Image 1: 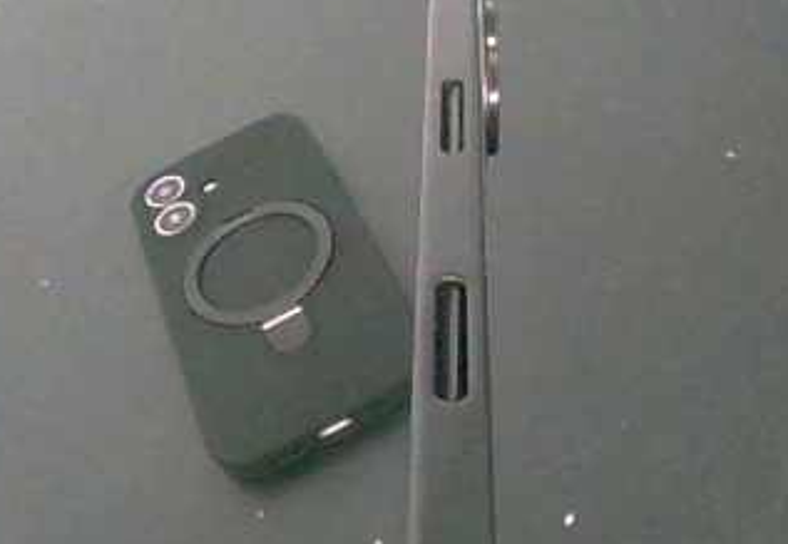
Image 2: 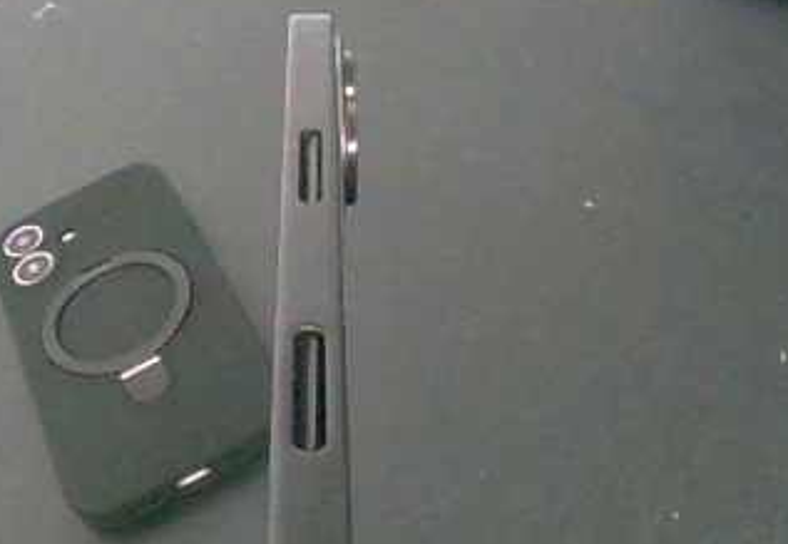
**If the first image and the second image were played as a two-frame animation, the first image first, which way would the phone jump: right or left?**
Left.

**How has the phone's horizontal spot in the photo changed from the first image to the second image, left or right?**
Left.

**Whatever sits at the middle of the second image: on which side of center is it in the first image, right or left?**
Right.

